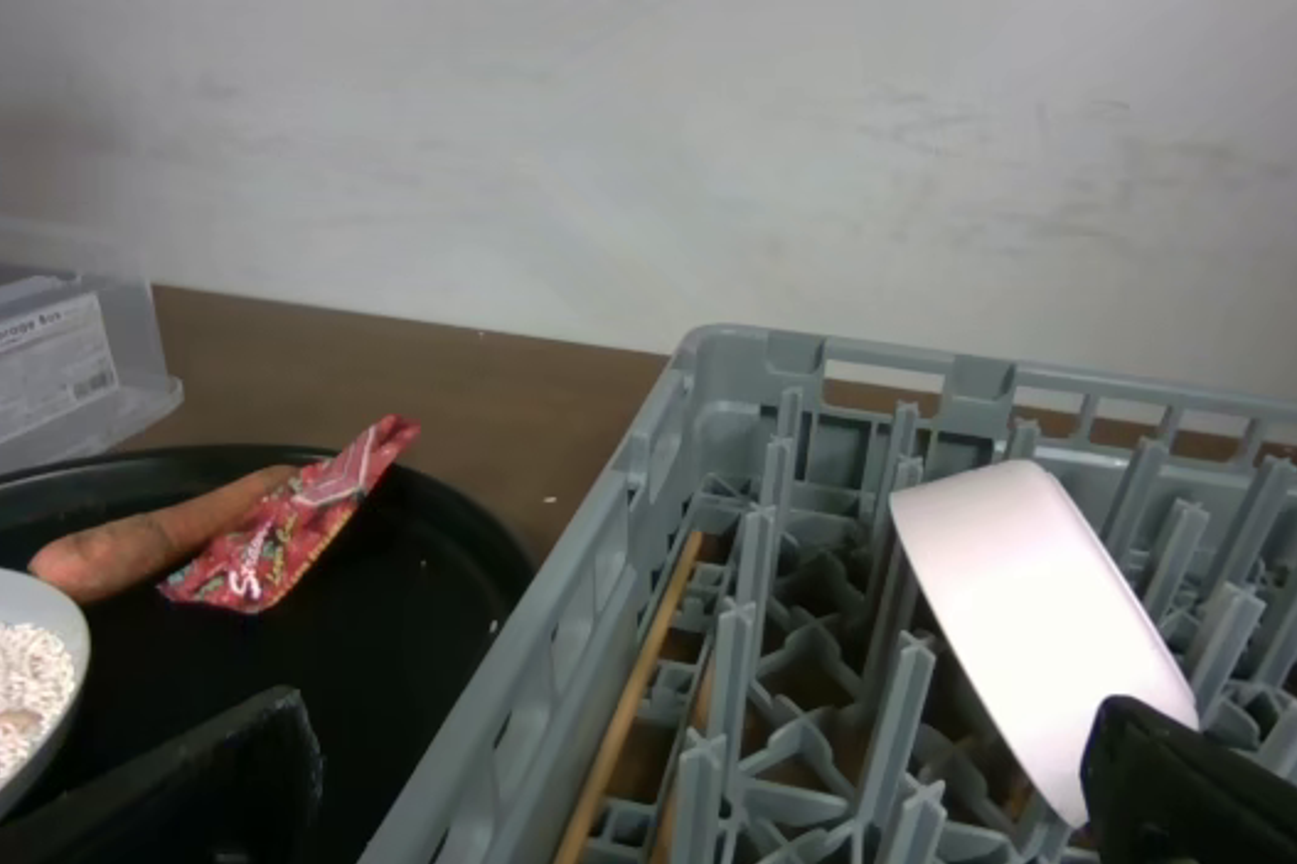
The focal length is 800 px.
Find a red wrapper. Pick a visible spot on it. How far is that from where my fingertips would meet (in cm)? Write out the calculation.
Where the fingertips would meet: at (687, 733), depth ≈ 9.5 cm
Red wrapper: at (239, 577), depth ≈ 36.2 cm
Ahead = object depth − fingertip depth = 36.2 − 9.5 = 26.7 cm
Right of the fingertips ≈ -20.5 cm
Down from the fingertips ≈ 2.8 cm
Distance = √(ahead² + right² + down²) = √(26.7² + (-20.5)² + 2.8²) = 33.8 cm
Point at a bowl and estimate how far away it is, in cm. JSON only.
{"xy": [1049, 631], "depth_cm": 22.6}
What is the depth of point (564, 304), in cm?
65.1
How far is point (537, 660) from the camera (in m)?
0.221
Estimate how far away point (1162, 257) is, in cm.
54.3
